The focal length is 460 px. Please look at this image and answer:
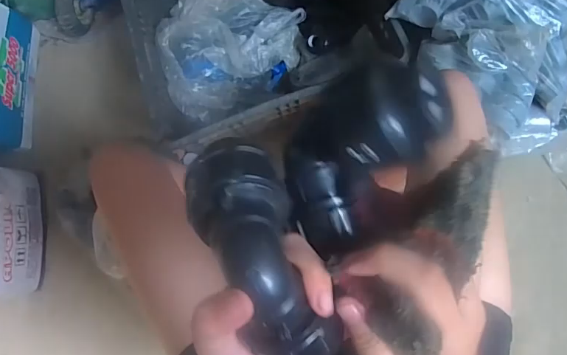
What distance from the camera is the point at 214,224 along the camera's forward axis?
20.2 centimetres

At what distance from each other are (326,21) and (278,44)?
112mm

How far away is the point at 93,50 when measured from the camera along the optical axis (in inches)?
42.79

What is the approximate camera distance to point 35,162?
103.0cm

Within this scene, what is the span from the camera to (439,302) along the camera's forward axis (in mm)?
186

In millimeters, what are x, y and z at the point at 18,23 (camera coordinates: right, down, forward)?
(-668, -436, 986)

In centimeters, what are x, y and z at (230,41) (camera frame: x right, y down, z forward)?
(-10.5, -27.8, 88.9)

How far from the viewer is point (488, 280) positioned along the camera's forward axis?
16.91 inches

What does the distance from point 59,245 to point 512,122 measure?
3.175 feet

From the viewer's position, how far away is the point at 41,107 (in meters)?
1.067

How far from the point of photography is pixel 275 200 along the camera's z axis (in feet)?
0.722

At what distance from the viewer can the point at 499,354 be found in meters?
0.426

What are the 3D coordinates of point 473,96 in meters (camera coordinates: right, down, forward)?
(0.231, -0.109, 0.523)

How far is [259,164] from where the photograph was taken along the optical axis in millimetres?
221
